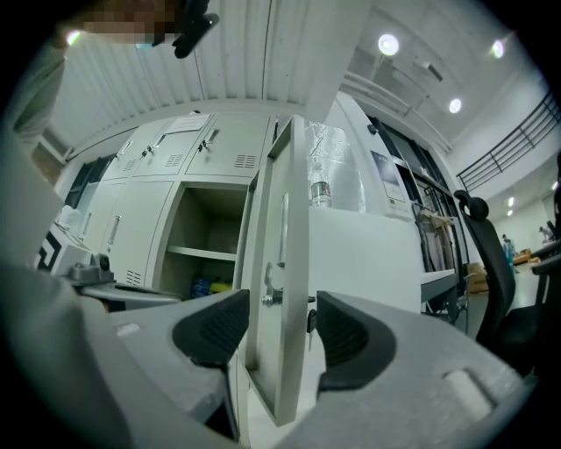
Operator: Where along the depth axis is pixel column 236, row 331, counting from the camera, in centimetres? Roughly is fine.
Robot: 7 cm
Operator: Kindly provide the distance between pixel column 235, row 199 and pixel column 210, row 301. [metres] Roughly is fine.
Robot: 0.48 m
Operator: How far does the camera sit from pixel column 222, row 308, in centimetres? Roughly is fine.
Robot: 6 cm
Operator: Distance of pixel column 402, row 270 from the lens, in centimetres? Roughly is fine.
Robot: 31 cm
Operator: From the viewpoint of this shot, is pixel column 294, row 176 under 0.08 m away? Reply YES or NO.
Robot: NO
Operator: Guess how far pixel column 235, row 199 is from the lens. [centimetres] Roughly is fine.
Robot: 50 cm
